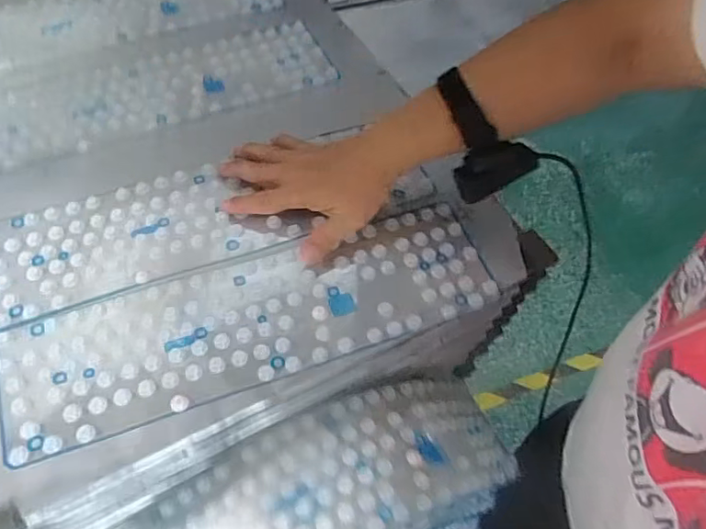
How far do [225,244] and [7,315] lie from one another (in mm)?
191

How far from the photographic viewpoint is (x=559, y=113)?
1.503 feet

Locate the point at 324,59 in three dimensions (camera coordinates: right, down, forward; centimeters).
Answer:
(-3.5, -24.6, 67.1)

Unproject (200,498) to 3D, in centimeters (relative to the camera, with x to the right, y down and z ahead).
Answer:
(-13.0, 19.9, 47.1)

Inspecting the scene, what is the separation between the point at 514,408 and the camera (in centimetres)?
143.1

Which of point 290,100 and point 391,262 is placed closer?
point 391,262

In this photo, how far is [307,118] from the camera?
2.010ft

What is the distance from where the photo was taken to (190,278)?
1.615 feet

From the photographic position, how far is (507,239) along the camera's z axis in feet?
2.06

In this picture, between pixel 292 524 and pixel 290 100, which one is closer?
pixel 292 524

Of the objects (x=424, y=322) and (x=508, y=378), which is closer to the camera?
(x=424, y=322)

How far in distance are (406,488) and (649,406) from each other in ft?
0.69

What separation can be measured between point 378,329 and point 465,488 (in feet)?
0.53

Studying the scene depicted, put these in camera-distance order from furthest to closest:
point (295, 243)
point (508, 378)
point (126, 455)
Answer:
point (508, 378) > point (295, 243) > point (126, 455)

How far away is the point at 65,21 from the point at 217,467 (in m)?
0.55

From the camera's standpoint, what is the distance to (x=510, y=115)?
18.30 inches

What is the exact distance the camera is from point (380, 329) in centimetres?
48.4

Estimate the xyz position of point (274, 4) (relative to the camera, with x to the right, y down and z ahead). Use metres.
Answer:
(-0.102, -0.337, 0.721)

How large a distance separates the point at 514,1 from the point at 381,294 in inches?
73.12

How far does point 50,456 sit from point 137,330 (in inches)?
4.45

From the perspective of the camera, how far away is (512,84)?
0.45m

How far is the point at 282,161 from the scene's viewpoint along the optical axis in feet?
1.75

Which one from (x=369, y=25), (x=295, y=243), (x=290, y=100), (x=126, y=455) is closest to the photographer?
(x=126, y=455)
